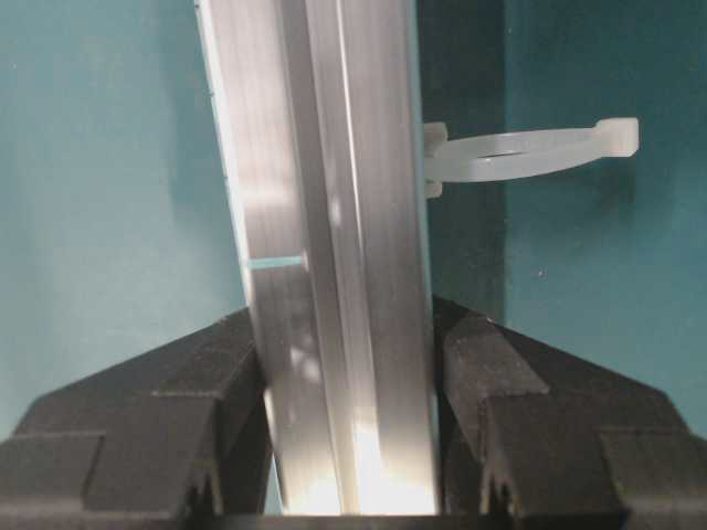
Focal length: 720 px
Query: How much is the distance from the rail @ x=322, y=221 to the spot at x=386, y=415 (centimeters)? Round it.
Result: 4
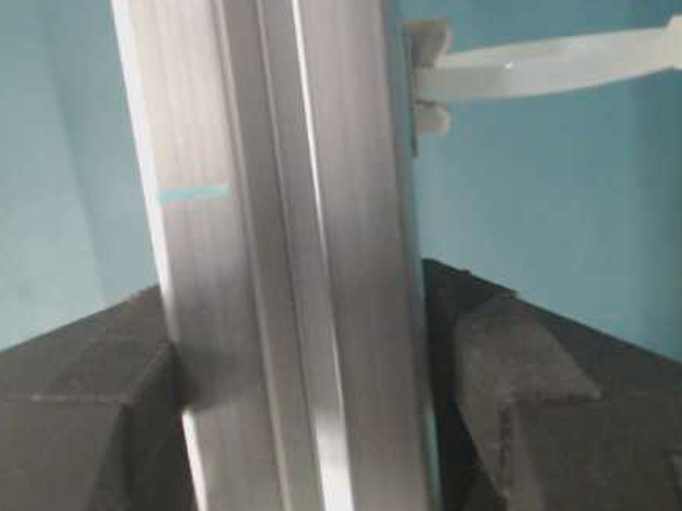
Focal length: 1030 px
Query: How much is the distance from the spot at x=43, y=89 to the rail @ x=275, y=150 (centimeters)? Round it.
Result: 41
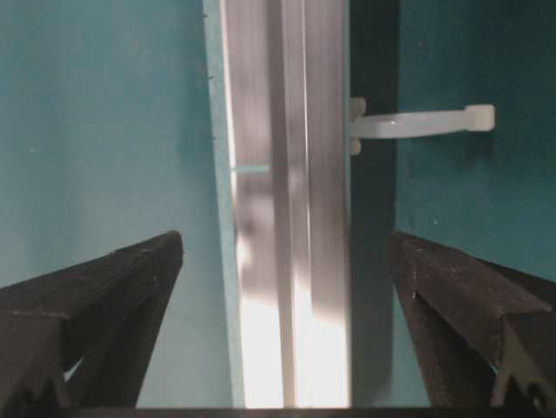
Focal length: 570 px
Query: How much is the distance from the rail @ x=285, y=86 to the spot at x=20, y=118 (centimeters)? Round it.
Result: 10
